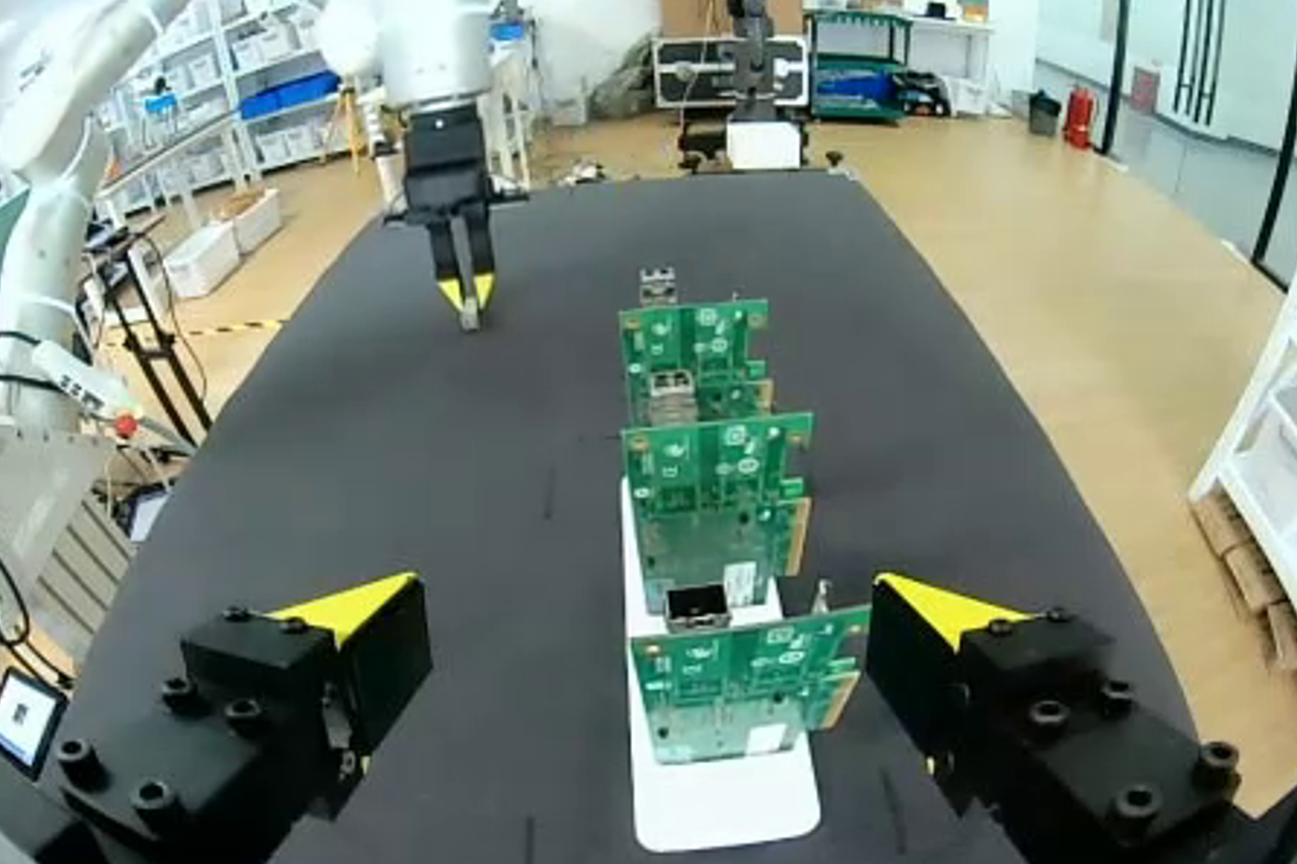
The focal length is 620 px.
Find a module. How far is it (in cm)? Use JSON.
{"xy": [719, 507], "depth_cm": 23.3}
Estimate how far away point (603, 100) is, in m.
3.86
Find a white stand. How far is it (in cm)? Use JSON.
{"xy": [757, 798], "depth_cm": 21.5}
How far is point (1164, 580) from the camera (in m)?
0.98
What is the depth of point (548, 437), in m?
0.42
